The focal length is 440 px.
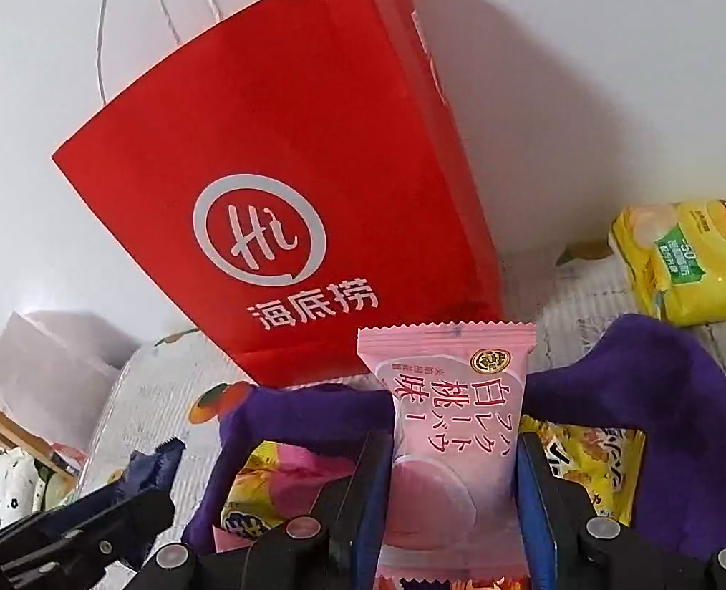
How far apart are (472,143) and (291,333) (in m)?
0.20

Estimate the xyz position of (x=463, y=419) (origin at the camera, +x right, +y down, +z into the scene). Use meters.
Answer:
(0.025, 0.032, 0.108)

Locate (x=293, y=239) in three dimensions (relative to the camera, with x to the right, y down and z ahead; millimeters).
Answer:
(-41, -32, 253)

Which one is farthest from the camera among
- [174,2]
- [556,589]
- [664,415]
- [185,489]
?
[185,489]

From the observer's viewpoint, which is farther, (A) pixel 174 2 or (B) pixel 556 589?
(A) pixel 174 2

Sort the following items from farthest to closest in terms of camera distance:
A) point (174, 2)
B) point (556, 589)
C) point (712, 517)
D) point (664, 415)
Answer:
point (174, 2) → point (664, 415) → point (712, 517) → point (556, 589)

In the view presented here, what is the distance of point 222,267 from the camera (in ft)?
0.91

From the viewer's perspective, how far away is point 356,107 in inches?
7.57

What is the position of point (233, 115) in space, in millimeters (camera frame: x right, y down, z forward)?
(-67, -88, 200)

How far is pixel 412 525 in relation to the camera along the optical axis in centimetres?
9.9

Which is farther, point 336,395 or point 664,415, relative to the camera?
point 336,395

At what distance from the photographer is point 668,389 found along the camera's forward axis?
0.644 ft

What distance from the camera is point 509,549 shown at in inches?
3.66

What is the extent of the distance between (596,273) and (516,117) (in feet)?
0.47

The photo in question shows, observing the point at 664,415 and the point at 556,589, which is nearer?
the point at 556,589

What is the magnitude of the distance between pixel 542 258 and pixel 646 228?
4.24 inches

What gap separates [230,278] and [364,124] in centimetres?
14.0

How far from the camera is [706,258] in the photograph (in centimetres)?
22.7

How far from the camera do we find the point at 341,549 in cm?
7.0

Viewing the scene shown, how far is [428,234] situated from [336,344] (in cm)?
12.0

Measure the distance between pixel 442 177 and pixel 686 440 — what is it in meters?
0.19

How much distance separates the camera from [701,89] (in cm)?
23.5

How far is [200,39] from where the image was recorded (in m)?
0.17
